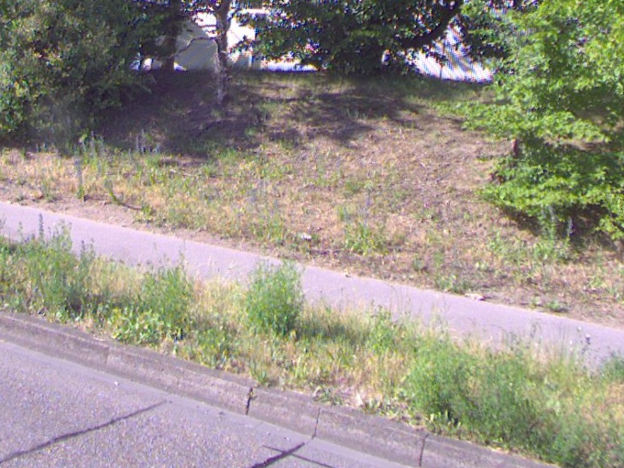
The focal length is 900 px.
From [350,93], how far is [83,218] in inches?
219

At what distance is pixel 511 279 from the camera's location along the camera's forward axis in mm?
9488

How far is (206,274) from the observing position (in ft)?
27.4

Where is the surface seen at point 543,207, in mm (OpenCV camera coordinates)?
(2412, -299, 10199)

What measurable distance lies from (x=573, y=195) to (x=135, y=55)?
315 inches

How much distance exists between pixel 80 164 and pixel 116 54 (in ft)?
11.8

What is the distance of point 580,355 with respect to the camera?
252 inches

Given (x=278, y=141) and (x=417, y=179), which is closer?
(x=417, y=179)

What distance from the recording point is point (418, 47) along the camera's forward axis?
55.5ft

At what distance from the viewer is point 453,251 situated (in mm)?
10160

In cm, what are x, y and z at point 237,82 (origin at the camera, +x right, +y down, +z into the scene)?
(-128, -247, 1530)

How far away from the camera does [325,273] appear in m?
9.32

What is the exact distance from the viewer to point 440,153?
12.6 m

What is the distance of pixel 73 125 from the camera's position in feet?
44.6

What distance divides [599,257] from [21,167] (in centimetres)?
760

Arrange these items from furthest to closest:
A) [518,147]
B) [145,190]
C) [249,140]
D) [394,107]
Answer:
[394,107], [249,140], [518,147], [145,190]

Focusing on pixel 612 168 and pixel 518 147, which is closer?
pixel 612 168

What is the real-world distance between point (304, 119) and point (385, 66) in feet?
10.1

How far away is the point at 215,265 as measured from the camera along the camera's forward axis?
884 cm

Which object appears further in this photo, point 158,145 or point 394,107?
point 394,107

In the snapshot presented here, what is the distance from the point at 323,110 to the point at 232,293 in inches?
285

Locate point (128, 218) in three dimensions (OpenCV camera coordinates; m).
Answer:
(-2.22, -0.17, 10.77)

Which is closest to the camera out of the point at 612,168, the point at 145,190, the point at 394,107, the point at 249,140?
the point at 612,168
